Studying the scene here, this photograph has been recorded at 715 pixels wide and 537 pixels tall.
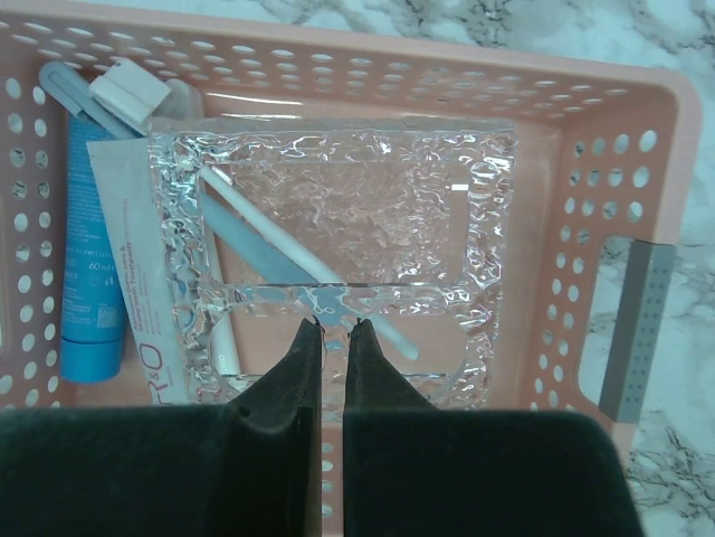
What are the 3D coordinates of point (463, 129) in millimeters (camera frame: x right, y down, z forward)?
(29, -40, 124)

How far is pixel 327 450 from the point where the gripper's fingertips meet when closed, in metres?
0.124

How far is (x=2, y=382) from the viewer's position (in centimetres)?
19.8

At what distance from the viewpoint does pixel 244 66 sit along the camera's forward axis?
185 mm

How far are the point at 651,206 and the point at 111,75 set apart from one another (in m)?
0.242

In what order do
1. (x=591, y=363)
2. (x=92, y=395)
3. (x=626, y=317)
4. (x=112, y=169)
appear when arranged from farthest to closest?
(x=591, y=363) → (x=92, y=395) → (x=112, y=169) → (x=626, y=317)

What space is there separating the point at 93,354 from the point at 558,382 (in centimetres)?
24.5

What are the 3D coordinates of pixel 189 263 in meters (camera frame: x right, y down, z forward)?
(-0.053, -0.003, 0.135)

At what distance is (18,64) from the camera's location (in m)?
0.185

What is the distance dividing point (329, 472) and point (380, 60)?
209mm

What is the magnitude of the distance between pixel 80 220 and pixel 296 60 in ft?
0.440

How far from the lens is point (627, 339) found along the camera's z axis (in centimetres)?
18.7

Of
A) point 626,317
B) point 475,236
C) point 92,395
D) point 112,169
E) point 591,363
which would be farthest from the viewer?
point 591,363

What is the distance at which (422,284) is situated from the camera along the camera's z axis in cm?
14.0

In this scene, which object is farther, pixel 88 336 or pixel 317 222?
pixel 88 336

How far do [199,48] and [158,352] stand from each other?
0.145 meters

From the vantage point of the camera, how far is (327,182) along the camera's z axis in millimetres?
132

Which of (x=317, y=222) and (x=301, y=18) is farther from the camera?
(x=301, y=18)

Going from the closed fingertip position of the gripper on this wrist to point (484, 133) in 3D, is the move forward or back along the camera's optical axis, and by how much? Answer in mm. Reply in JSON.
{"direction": "back", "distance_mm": 27}

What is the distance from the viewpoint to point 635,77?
6.52 inches

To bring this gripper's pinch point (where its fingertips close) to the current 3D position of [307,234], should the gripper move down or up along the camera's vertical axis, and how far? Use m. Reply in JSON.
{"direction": "up", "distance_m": 0.031}

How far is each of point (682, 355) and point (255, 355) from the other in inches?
10.72

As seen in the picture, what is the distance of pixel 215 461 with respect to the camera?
0.042 meters

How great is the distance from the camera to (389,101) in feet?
0.739

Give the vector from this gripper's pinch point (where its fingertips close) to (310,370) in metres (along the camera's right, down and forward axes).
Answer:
(-0.006, 0.003, -0.051)

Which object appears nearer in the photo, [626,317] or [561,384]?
[626,317]

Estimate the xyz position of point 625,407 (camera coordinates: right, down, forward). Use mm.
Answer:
(116, 60, 190)
